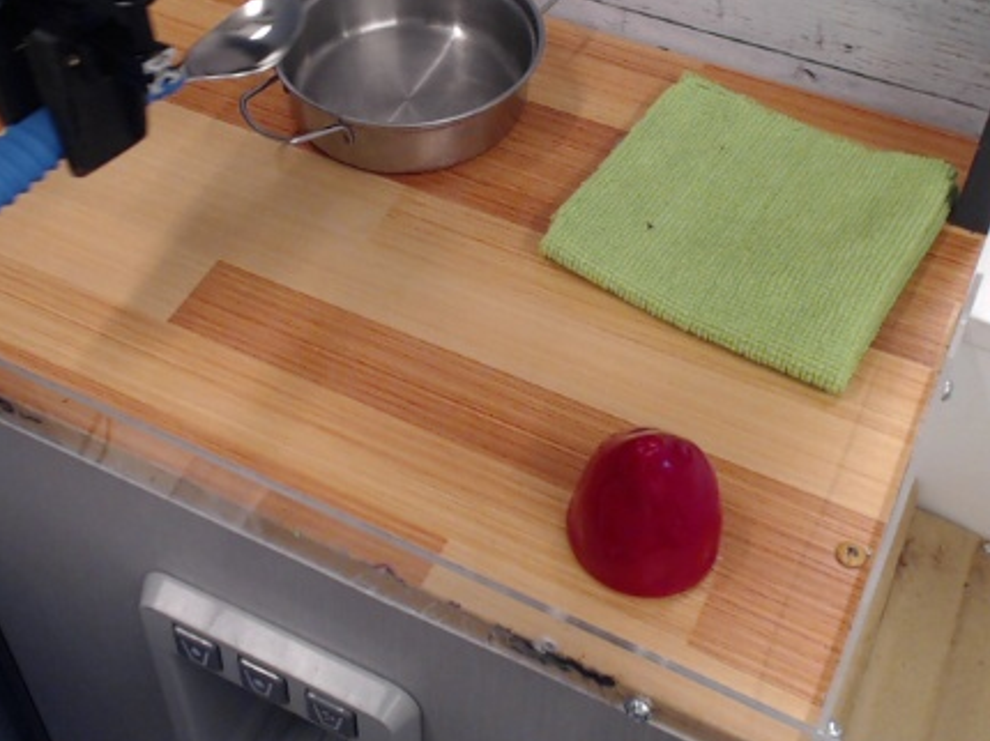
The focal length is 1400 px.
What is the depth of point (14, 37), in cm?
40.6
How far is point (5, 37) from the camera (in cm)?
40.3
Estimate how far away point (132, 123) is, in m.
0.408
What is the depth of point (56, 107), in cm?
38.7
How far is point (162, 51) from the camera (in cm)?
36.4
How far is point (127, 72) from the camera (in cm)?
36.8
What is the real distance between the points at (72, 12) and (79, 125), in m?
0.033
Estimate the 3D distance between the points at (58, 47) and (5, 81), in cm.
4.8
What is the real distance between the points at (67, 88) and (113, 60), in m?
0.016
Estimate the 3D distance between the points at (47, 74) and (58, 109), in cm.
1.2
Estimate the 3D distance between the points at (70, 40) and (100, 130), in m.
0.038
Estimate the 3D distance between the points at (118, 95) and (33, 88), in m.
0.033
